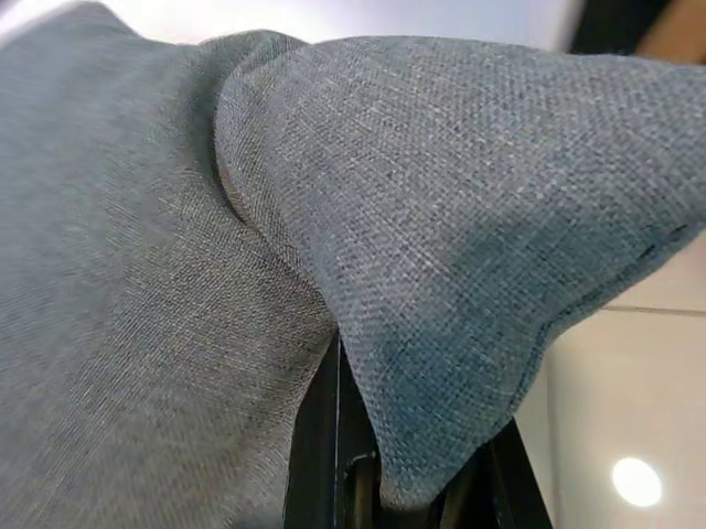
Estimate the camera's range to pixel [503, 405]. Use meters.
roughly 0.061 m
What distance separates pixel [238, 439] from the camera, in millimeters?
roughly 96 mm
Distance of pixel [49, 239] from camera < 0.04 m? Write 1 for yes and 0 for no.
0
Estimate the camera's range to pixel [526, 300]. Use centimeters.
roughly 5.8 cm
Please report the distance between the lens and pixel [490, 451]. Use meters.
roughly 0.063 m
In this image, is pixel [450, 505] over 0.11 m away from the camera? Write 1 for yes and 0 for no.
0
